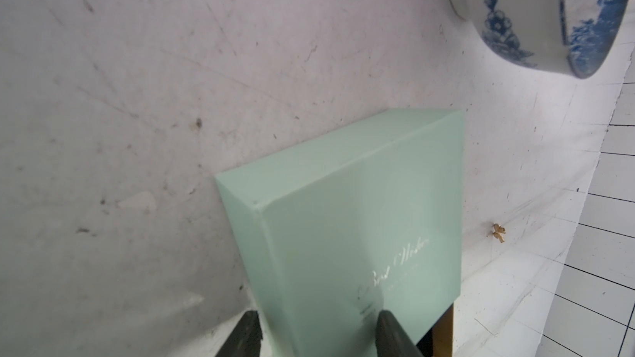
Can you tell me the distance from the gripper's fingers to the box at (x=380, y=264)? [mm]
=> 35mm
